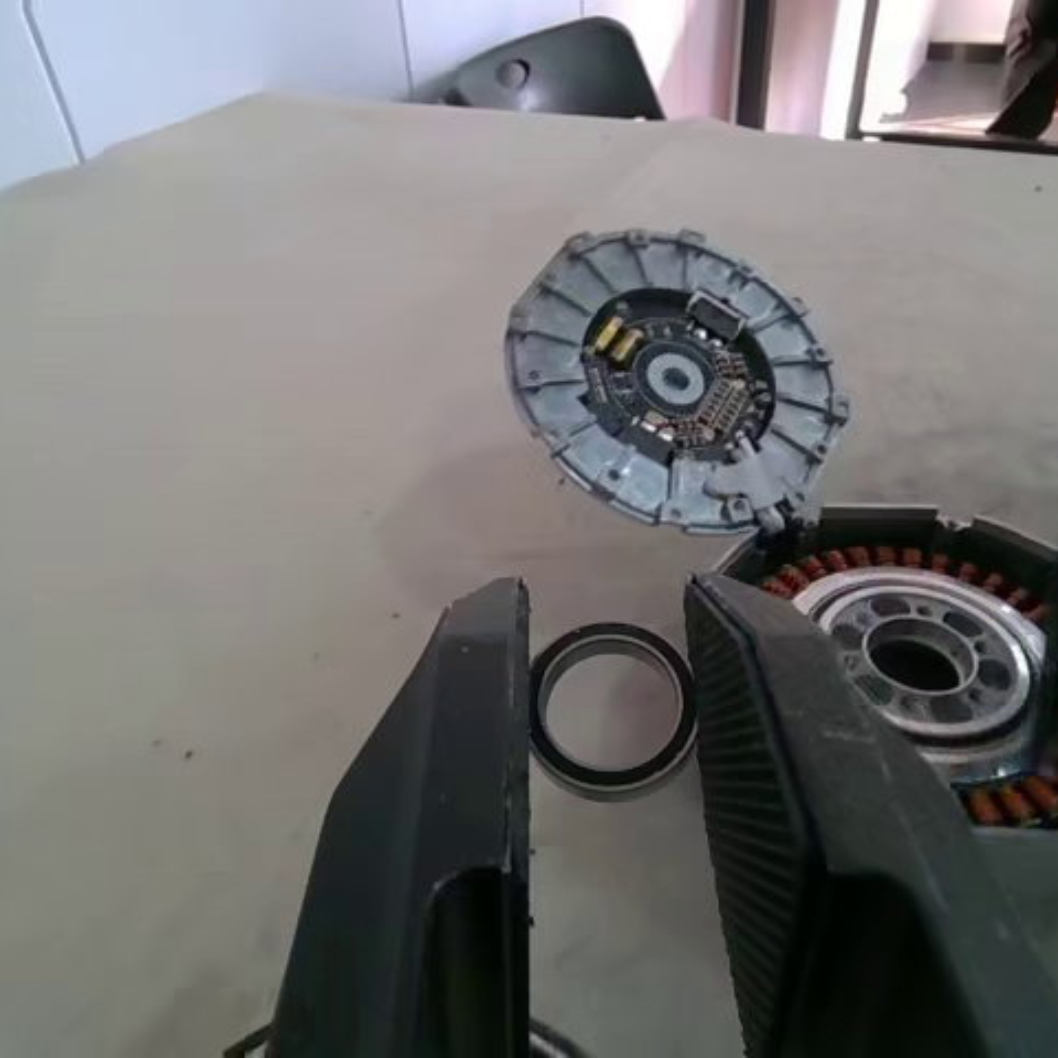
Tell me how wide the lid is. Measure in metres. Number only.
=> 0.071
